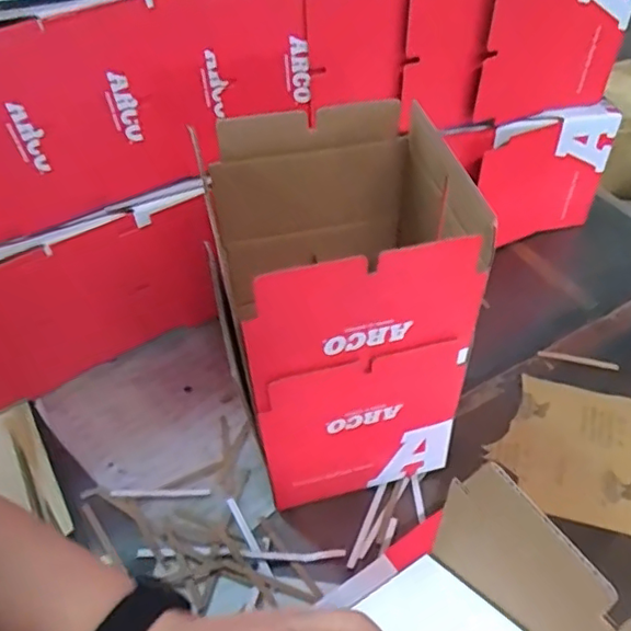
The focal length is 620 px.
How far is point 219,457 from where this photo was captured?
663 millimetres

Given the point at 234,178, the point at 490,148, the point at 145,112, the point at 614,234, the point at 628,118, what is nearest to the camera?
the point at 234,178

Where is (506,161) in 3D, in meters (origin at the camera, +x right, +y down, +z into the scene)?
(0.240, -0.192, 0.771)

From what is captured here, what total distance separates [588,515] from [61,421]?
55.8 centimetres

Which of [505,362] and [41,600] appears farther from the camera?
[505,362]

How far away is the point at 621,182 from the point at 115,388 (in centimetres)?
126.9

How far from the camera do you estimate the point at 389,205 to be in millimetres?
605

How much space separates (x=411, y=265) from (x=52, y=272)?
0.412 metres

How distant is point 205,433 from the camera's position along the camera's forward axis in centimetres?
67.5

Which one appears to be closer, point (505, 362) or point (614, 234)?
point (505, 362)

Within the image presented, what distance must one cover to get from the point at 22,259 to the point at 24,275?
0.021m

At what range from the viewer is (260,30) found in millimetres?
585

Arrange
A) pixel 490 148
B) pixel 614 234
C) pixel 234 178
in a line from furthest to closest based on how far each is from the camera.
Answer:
pixel 614 234 → pixel 490 148 → pixel 234 178

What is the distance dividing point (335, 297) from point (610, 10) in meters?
0.530

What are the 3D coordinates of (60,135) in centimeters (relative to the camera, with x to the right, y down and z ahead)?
(-22.7, -16.1, 58.8)

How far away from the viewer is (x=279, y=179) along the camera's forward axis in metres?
0.549

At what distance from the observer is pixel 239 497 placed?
24.95 inches

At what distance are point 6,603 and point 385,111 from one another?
0.428 meters

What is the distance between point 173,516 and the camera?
2.033ft

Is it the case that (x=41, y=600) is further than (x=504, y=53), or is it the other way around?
(x=504, y=53)

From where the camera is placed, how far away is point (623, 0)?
0.682 metres

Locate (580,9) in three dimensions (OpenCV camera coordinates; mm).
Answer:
(288, -332, 667)

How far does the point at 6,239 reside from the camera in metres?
0.617
